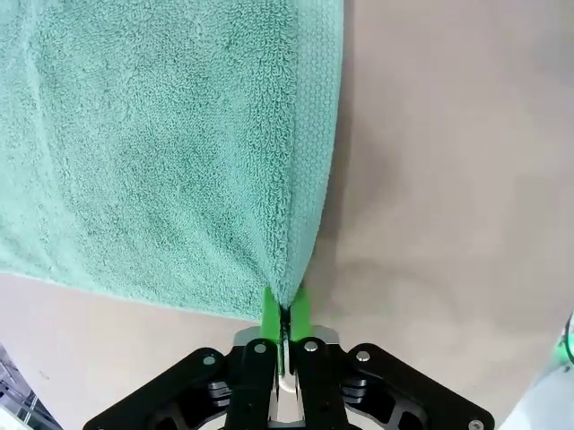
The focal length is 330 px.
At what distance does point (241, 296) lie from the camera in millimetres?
165

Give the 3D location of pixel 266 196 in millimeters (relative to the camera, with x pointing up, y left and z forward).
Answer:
(10, 8, 135)

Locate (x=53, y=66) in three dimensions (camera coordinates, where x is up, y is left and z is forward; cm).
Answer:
(8.4, 12.6, 13.0)

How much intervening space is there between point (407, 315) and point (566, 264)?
93mm

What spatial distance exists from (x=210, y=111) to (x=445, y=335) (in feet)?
0.527

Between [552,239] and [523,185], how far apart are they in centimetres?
3.6

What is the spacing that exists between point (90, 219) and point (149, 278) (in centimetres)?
5.0

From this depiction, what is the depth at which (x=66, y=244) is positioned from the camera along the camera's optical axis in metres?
0.180

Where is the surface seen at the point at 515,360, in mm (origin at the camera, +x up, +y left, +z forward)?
(-86, -141, 152)

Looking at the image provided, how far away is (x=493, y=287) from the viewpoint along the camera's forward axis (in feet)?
0.447

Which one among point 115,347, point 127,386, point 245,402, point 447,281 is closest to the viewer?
point 245,402

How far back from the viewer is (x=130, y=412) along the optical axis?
7.2 centimetres

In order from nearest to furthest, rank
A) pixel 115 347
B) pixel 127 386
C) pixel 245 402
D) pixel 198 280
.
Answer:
1. pixel 245 402
2. pixel 198 280
3. pixel 115 347
4. pixel 127 386

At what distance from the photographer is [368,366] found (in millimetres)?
93

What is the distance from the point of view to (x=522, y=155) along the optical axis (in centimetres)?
11.0

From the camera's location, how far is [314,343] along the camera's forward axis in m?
0.103

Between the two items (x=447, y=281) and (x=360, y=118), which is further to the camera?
(x=447, y=281)

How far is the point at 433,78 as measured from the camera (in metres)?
0.107

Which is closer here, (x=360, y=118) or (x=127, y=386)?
(x=360, y=118)

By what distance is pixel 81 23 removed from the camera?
4.66 inches

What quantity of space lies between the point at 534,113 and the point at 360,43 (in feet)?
0.258

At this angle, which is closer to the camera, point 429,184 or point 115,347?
point 429,184

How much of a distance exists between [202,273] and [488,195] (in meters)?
0.143
